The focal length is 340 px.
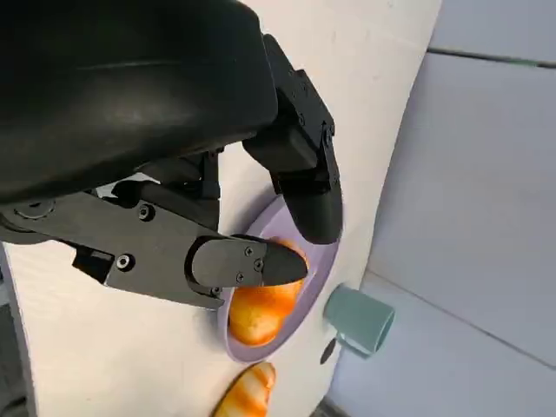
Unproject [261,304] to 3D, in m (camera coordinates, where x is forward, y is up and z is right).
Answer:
(0.286, -0.079, -0.018)

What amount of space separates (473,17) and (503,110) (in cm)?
13.4

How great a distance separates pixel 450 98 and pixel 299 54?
33.6 centimetres

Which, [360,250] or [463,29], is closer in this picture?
[463,29]

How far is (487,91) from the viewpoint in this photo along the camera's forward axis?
471 millimetres

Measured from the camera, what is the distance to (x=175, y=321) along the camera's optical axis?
10.43 inches

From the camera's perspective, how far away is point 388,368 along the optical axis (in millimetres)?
683

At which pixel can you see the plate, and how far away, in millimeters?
(283, 341), 391 millimeters

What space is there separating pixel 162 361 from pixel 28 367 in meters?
0.105

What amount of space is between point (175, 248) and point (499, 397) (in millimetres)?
667

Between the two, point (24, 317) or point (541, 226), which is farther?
point (541, 226)

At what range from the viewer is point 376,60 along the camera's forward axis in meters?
0.384

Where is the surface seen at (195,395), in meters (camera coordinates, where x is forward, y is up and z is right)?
(0.328, -0.180, -0.085)

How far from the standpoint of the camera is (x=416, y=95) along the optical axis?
0.531m

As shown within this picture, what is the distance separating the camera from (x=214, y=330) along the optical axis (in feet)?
1.032

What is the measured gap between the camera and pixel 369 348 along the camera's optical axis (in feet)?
1.673

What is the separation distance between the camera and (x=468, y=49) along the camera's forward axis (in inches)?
18.72

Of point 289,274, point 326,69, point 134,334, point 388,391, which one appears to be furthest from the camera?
point 388,391
